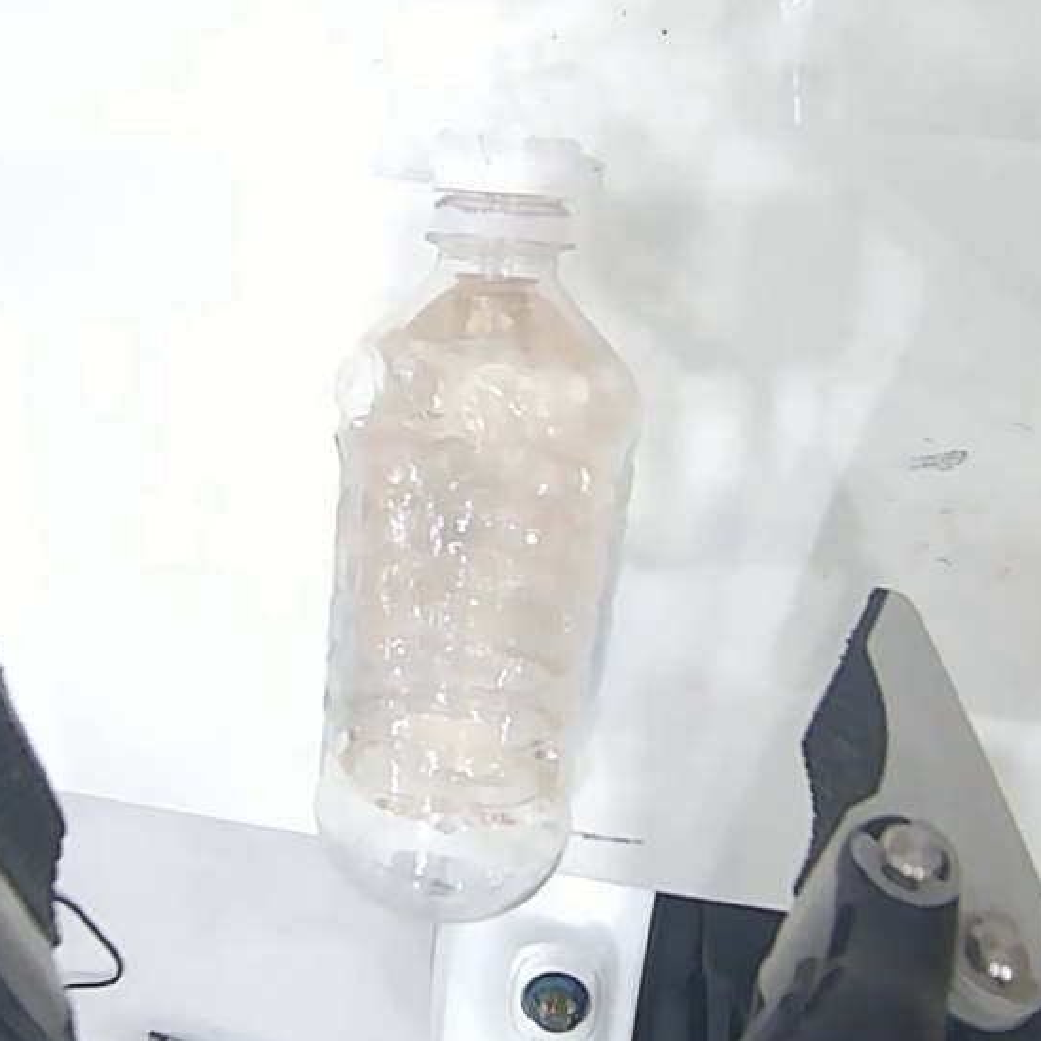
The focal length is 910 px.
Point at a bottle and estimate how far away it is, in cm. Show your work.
Location: (473, 567)
Endpoints: (460, 923), (501, 192)
Size in the image = sqrt((501 - 460)^2 + (923 - 192)^2) = 732 px
Actual size: about 16.8 cm
Distance from the camera = focal length * actual size / size in the image = 910 * 16.8 / 732 = 20.9 cm
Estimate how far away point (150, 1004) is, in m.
1.22
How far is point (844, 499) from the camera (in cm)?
23.2
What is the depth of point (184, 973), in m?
1.19
